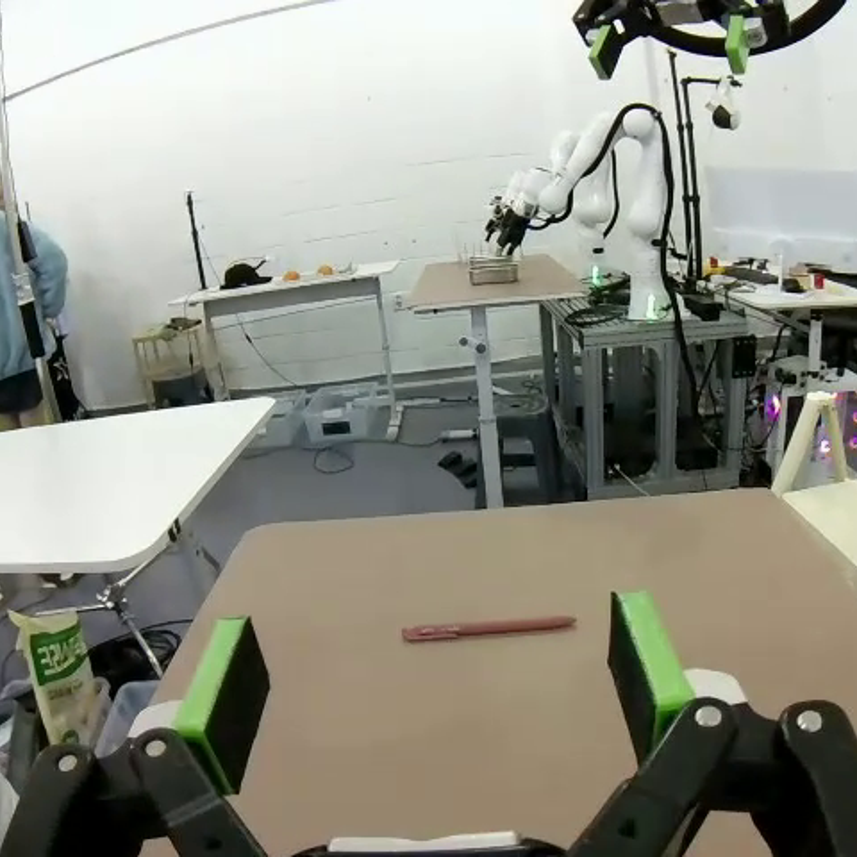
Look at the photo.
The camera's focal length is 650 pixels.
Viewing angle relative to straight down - 69 deg
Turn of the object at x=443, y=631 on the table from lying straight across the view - 1 deg
